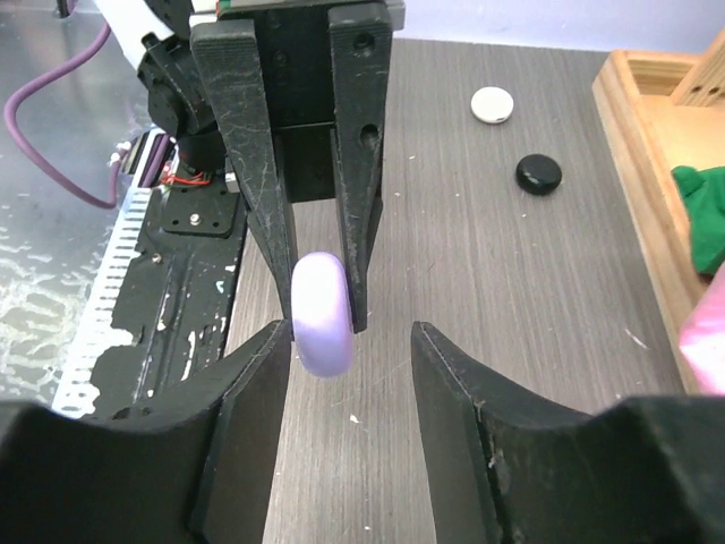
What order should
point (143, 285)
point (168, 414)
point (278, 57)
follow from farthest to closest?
point (143, 285), point (278, 57), point (168, 414)

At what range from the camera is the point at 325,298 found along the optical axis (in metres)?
0.161

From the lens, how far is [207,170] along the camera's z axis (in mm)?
456

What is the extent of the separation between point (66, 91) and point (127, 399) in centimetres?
39.7

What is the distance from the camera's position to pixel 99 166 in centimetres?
47.4

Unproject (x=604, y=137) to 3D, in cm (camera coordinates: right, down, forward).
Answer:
(29.6, -16.6, 52.7)

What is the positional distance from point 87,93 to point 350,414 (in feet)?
1.596

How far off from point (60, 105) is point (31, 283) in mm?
239

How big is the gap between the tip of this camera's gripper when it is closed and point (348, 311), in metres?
0.021

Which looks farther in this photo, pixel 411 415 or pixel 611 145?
pixel 611 145

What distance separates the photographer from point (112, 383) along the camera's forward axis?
366mm

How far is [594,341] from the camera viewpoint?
15.88 inches

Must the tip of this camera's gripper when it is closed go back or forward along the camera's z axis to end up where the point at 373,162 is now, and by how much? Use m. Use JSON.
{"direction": "forward", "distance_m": 0.026}

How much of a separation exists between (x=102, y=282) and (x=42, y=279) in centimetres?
5.6

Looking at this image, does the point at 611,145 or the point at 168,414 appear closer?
the point at 168,414

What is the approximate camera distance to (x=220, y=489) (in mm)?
75

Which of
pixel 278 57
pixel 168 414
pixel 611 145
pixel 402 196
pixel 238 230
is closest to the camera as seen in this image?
pixel 168 414

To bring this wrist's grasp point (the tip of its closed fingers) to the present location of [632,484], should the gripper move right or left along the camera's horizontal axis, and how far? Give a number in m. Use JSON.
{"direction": "right", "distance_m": 0.025}

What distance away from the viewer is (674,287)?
0.405m

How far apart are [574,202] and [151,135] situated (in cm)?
47.6

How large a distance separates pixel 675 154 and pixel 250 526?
0.607 metres

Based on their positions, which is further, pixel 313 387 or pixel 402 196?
pixel 402 196

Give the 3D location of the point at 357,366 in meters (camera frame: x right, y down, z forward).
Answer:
(0.001, 0.077, 0.384)

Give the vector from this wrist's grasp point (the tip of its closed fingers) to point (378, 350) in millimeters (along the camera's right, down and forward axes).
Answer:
(22, 47, 242)

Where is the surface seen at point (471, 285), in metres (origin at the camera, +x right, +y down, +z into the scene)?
(0.111, 0.008, 0.427)

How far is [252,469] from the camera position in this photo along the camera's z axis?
3.85 inches

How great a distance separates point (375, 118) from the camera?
169mm
